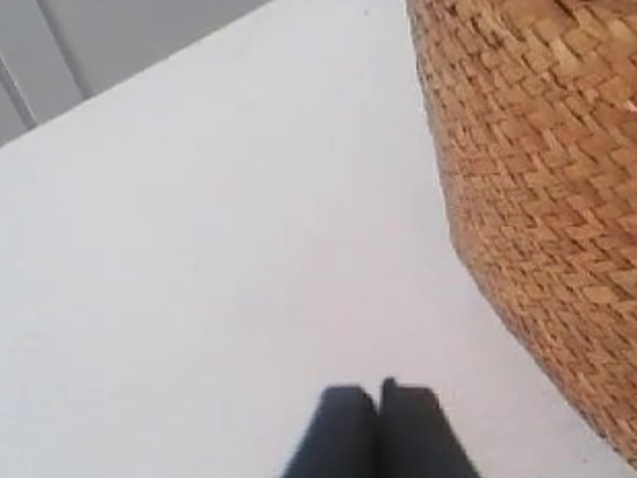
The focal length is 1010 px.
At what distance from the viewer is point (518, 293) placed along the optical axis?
0.993 ft

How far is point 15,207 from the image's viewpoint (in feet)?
1.818

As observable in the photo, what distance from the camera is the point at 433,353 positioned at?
431mm

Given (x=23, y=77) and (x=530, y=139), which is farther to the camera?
(x=23, y=77)

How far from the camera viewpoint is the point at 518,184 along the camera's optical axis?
0.255m

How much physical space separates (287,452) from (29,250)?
19.4cm

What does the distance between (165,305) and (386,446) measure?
0.390 meters

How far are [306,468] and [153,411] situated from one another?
35.5cm

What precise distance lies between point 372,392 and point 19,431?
0.153 m

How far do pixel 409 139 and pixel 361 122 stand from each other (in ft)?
0.103

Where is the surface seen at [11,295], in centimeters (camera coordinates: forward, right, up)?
(50.7, -15.0, -2.7)

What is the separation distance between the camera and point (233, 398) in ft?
1.434

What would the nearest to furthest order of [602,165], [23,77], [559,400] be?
[602,165]
[559,400]
[23,77]

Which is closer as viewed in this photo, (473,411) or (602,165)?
(602,165)

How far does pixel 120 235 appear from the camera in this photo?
1.714 feet

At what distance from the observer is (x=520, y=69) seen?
0.718ft

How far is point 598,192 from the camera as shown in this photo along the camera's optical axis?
0.761 ft

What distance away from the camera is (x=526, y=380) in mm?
411

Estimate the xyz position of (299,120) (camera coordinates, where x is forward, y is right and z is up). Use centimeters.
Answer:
(55.9, -1.0, 6.6)

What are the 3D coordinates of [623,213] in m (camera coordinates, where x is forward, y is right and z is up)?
(0.232, 0.070, 0.006)

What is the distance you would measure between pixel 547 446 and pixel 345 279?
0.126m

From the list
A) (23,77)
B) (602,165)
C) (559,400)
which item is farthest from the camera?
(23,77)

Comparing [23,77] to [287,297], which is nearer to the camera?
[287,297]
